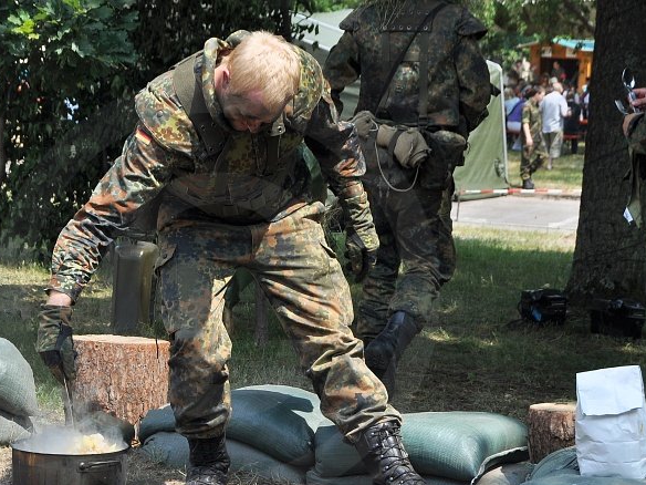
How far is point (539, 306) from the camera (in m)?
17.09
